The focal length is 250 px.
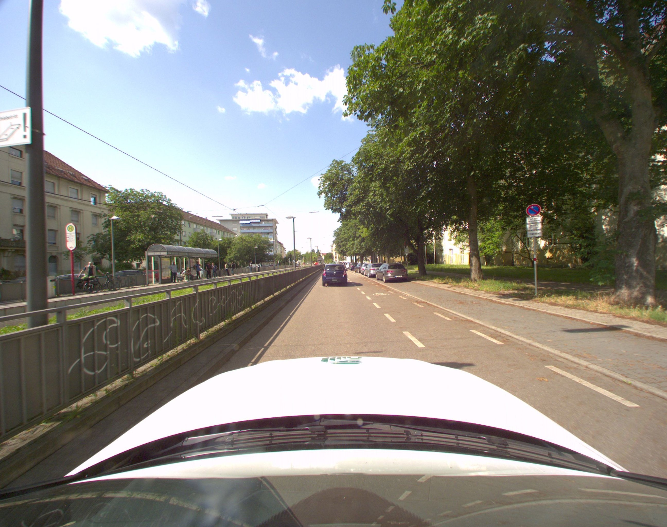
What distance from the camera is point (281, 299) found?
990 centimetres

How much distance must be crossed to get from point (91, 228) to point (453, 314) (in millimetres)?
56051

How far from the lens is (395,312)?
7.57m

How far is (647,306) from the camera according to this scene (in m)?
6.02

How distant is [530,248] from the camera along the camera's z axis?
30.5m

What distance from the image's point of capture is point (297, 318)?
23.2ft

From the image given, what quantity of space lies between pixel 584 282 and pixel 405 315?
1028 centimetres

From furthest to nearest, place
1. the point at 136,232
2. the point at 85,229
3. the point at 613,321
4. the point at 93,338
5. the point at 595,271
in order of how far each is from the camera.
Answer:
the point at 85,229
the point at 136,232
the point at 595,271
the point at 613,321
the point at 93,338

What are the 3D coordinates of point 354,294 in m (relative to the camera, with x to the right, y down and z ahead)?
(0.78, 1.56, 12.07)

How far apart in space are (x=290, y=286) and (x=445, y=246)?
4878 cm

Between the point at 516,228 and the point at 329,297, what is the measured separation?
3574 centimetres

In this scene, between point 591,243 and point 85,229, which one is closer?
point 591,243

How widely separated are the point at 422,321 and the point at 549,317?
309 cm

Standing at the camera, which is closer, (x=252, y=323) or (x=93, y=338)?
(x=93, y=338)

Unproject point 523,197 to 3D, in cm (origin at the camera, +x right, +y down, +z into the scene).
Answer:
(1205, -415, 1621)

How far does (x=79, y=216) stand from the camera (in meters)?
39.4

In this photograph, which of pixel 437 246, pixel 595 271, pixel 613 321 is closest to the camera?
pixel 613 321

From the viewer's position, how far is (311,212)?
32714 millimetres

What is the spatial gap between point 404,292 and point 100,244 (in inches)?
1607

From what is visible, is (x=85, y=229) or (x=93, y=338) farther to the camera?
(x=85, y=229)

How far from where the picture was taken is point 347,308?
8423mm

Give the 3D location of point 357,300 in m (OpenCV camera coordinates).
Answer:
(0.77, 1.54, 10.06)

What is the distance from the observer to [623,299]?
6673mm
